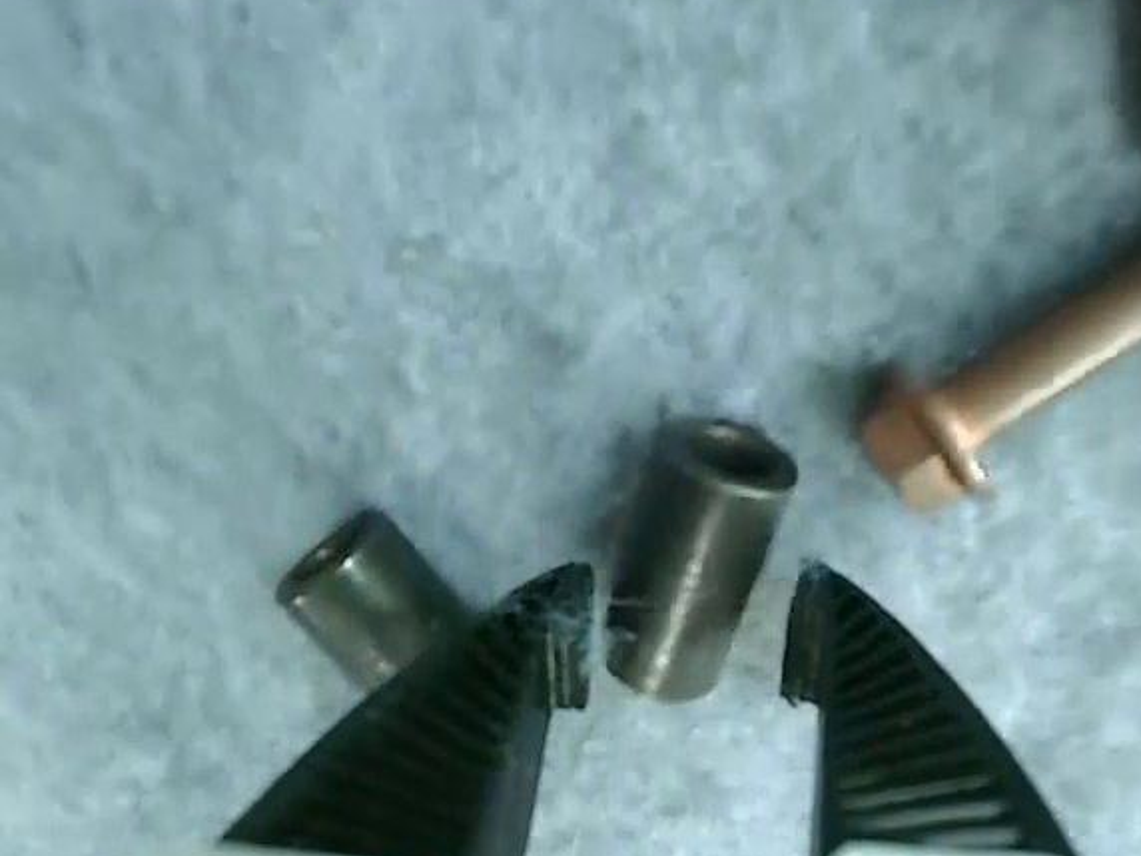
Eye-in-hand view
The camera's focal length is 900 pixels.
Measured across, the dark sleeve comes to 1.8 cm.
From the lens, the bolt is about 10.2 cm away.
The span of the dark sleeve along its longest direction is 3.7 cm.
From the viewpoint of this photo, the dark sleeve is 10.7 cm away.
